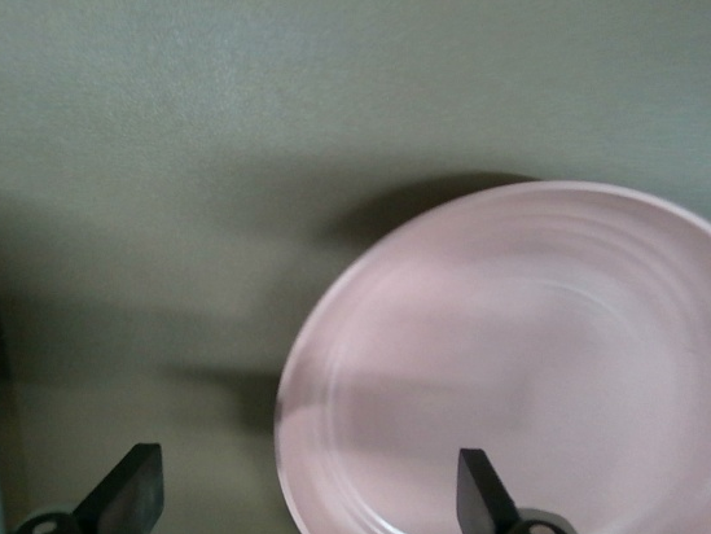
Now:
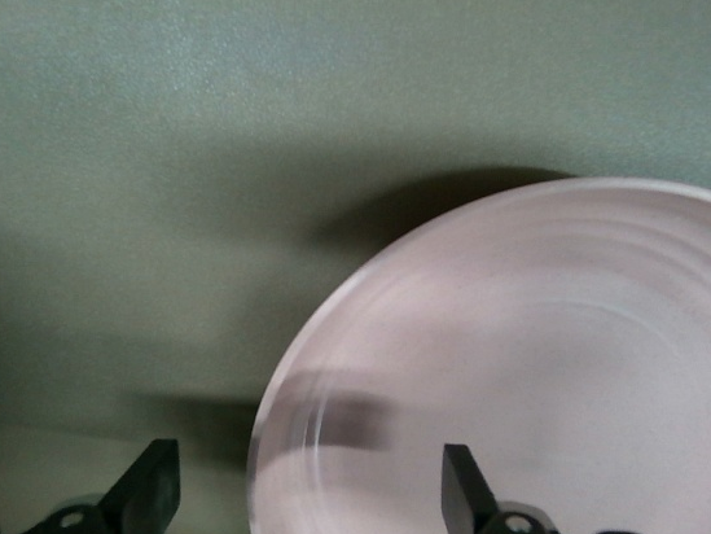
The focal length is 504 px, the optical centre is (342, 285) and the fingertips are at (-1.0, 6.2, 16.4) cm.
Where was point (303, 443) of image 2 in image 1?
[320, 410]
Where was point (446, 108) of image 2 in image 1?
[437, 125]
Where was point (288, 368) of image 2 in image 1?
[302, 345]
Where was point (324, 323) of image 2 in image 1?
[332, 305]
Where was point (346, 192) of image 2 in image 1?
[356, 191]
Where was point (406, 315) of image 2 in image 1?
[403, 296]
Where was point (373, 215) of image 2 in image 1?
[377, 210]
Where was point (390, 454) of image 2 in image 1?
[393, 420]
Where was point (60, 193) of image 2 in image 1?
[126, 191]
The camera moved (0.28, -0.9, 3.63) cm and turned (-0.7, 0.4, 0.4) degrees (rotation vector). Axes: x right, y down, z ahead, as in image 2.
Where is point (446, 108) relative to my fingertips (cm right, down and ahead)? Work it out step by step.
Same point in image 1: (437, 125)
Lens distortion: small
Corrected for the turn = (437, 125) rotated by (0.7, -0.4, -0.4) degrees = (433, 118)
Disparity in x = 433 − 446 = -13 px
Pixels from centre = 433 − 342 = 91 px
Depth = (focal length × move right − pixels from centre × move ahead) ÷ disparity = (504 × 0.28 − 91 × 3.63) ÷ (-13) = (141.12 − 330.33) ÷ (-13) = -189.21 ÷ (-13) = 14.6 cm
Right of the camera = (x − centre x) × depth ÷ focal length = (446 − 342) × 14.6 ÷ 504 = 3.0 cm
Down from the camera = (y − centre y) × depth ÷ focal length = (108 − 285) × 14.6 ÷ 504 = -5.1 cm
Offset = (right, down, depth) − fingertips = (3.0, -5.1, 14.6) − (-1.0, 6.2, 16.4) = (4.0, -11.3, -1.8) cm
Is that point where the fingertips would close? no
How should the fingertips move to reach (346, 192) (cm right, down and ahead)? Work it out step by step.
Same point in image 1: (356, 191)
Lens distortion: small
Corrected for the turn = (356, 191) rotated by (0.7, -0.4, -0.4) degrees = (352, 185)
Disparity in y = 185 − 192 = -7 px, too small to triangulate
Depth ≈ 15.3 cm
Right of the camera = (x − centre x) × depth ÷ focal length = (346 − 342) × 15.3 ÷ 504 = 0.1 cm
Down from the camera = (y − centre y) × depth ÷ focal length = (192 − 285) × 15.3 ÷ 504 = -2.8 cm
Offset = (right, down, depth) − fingertips = (0.1, -2.8, 15.3) − (-1.0, 6.2, 16.4) = (1.1, -9.0, -1.1) cm
Is that point where the fingertips would close? no
